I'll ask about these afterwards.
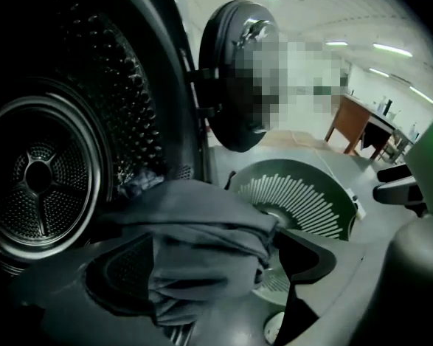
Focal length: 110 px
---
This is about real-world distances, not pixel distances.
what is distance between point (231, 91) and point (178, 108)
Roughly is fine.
10 centimeters
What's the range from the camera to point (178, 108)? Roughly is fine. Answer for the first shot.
16 centimeters
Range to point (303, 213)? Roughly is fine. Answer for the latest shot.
34 centimeters
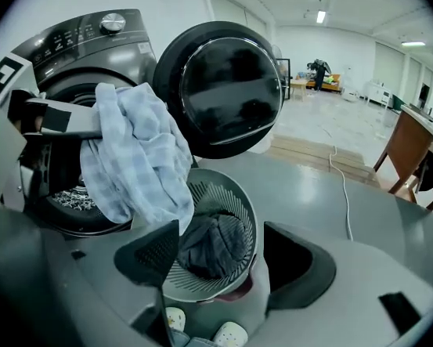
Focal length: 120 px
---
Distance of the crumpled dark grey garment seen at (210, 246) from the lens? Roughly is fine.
36 centimeters
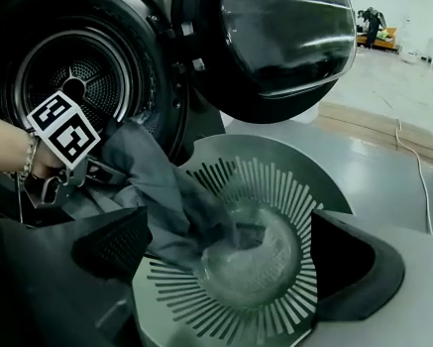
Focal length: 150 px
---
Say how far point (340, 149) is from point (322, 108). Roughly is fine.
54 centimeters
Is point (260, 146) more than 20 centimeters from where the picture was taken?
yes
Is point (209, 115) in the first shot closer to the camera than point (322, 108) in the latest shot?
yes
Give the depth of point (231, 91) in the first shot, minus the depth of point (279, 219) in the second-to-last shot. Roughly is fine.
-30 centimeters
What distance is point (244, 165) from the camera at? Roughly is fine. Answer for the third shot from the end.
70 centimeters
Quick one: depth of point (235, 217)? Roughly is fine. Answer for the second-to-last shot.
47 centimeters
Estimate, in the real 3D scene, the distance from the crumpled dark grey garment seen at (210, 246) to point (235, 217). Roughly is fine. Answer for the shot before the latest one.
16 centimeters
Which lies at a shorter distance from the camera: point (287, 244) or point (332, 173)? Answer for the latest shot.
point (287, 244)
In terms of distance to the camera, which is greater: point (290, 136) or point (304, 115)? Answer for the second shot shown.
point (304, 115)
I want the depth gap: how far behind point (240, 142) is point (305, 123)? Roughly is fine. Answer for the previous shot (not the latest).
111 centimeters
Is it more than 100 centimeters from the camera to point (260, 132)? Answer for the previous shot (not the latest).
no
